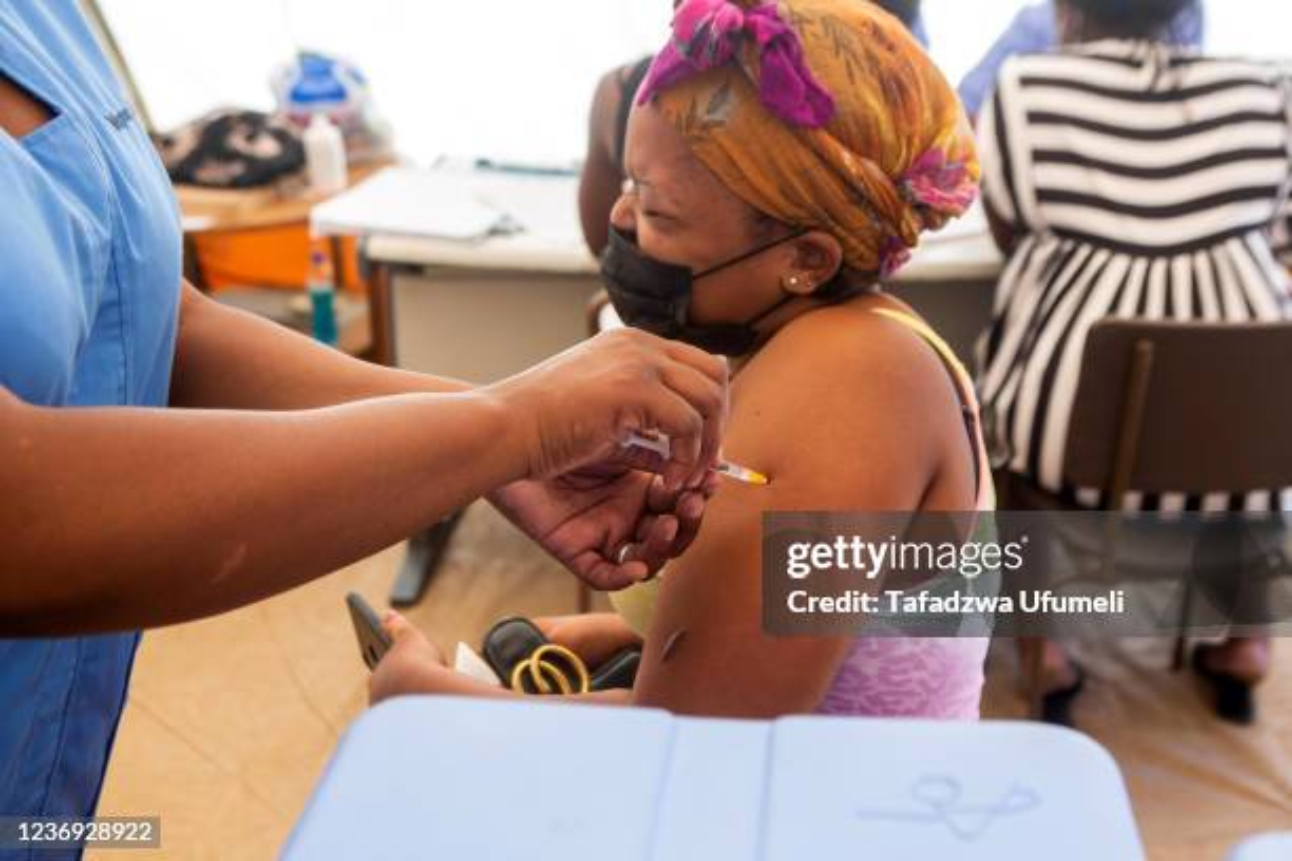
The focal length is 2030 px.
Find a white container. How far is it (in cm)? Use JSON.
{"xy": [326, 157], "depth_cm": 304.3}
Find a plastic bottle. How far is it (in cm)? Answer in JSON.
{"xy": [321, 294], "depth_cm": 292.2}
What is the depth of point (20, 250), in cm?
119.8
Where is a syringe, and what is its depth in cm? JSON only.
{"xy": [718, 467], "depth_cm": 142.0}
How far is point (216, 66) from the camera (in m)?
3.376
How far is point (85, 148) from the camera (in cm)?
129.4
